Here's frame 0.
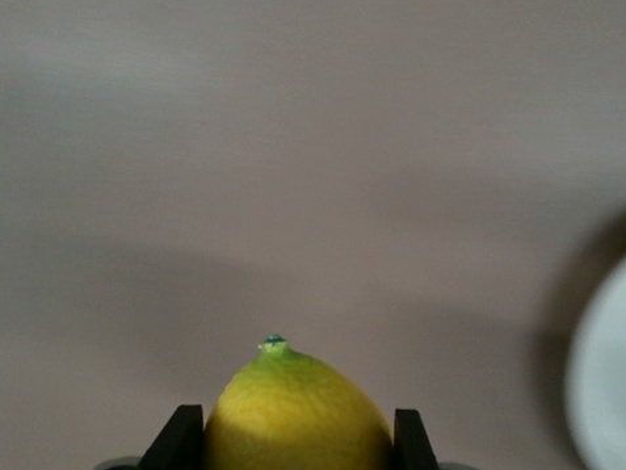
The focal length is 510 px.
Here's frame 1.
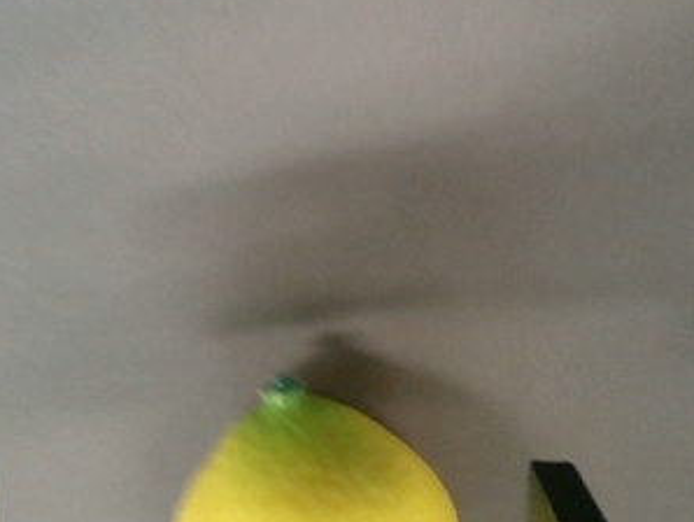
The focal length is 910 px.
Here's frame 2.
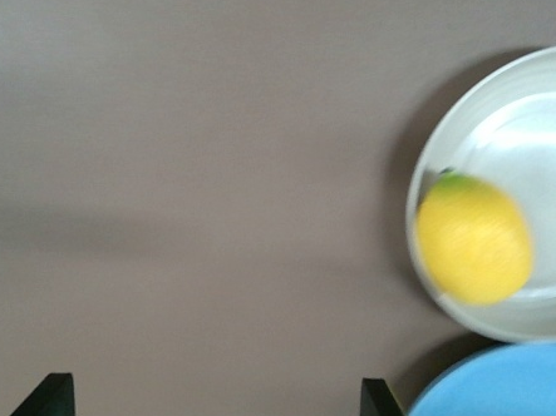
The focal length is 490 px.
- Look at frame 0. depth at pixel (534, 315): 27.3 centimeters
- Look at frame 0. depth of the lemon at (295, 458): 12.7 centimeters
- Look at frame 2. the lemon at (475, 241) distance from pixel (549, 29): 14.8 centimeters
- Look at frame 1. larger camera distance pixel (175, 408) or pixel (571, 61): pixel (175, 408)
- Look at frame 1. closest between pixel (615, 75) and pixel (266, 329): pixel (615, 75)
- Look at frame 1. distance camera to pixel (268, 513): 16.8 centimeters
